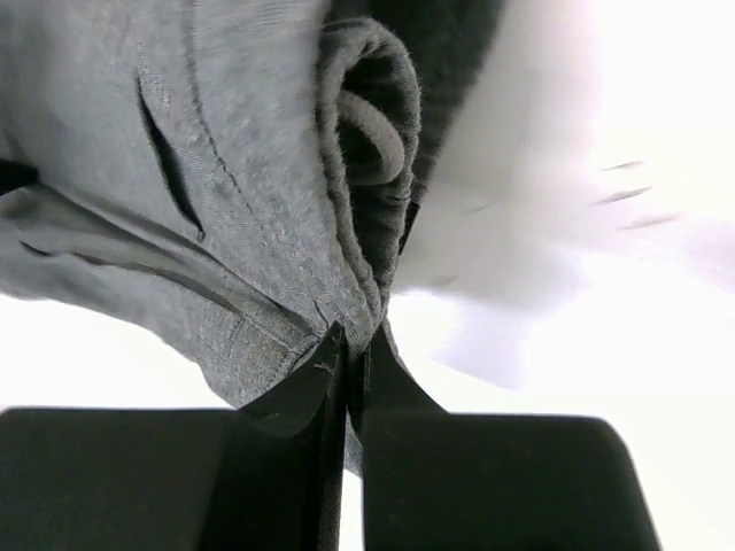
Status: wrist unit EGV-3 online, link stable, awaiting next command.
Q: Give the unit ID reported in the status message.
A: EGV-3
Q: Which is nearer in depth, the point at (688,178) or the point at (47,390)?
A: the point at (688,178)
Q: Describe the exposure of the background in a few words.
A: very bright and overexposed
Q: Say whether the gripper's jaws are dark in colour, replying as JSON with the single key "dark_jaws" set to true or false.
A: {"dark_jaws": true}
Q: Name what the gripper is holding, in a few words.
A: a grey fabric garment
